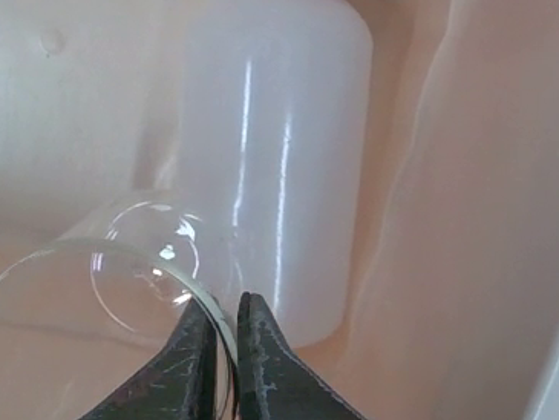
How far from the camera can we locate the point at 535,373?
0.136 metres

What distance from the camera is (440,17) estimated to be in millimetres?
234

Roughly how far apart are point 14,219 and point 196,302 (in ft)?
0.475

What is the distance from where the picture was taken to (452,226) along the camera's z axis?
18.9 cm

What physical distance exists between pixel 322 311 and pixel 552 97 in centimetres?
9.3

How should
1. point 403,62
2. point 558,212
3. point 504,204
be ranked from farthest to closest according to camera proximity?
1. point 403,62
2. point 504,204
3. point 558,212

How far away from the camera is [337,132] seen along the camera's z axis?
0.193m

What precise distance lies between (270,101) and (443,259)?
2.59 inches

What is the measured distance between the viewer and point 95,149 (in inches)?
9.57

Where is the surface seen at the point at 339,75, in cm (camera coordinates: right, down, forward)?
(1.7, -3.8, 19.0)

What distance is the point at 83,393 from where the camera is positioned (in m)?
0.197

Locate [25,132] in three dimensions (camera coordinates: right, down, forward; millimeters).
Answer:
(-94, -29, 241)

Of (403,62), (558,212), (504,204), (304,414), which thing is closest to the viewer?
(304,414)

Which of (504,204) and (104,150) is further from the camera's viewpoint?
(104,150)

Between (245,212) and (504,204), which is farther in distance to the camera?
(245,212)

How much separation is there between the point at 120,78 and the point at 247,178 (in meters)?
0.077

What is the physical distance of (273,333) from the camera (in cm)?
11.7

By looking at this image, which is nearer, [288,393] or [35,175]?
[288,393]

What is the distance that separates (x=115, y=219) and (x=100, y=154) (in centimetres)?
2.6

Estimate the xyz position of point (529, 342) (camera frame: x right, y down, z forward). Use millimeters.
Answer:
(52, 28, 140)

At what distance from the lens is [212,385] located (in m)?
0.102

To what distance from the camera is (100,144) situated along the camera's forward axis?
0.243 metres

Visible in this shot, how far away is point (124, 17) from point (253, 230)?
9.6 cm
